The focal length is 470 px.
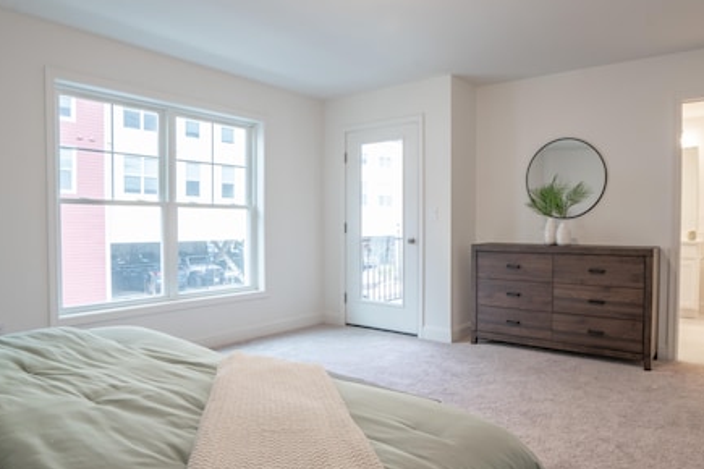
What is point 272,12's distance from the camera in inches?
118

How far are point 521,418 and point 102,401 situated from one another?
206 cm

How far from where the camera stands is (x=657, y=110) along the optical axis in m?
3.51

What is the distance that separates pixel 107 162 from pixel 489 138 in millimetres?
3256

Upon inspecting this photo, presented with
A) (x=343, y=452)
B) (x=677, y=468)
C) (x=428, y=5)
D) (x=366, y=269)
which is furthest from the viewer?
(x=366, y=269)

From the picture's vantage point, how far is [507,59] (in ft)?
12.1

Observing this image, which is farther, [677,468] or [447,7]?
[447,7]

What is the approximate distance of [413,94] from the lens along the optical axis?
4.42 meters

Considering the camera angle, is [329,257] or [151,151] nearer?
[151,151]

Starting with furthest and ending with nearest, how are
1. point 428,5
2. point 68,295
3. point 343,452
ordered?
point 68,295 > point 428,5 > point 343,452

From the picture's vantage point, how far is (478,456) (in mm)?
1017

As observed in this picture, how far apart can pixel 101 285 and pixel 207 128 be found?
158 centimetres

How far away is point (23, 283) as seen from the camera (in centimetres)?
328

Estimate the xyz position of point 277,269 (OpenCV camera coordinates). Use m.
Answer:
(-0.71, 0.34, 4.81)

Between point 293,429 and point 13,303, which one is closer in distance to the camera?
point 293,429

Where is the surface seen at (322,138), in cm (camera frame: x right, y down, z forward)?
(-29, -105, 521)

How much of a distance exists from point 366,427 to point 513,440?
37 cm

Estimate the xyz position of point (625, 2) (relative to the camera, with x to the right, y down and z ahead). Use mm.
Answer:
(1632, -1385, 2642)

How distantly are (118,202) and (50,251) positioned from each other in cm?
60

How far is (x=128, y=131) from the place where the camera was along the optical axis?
3884mm

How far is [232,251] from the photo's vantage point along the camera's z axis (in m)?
4.61

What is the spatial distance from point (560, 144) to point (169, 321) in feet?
11.9

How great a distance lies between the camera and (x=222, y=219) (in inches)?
177
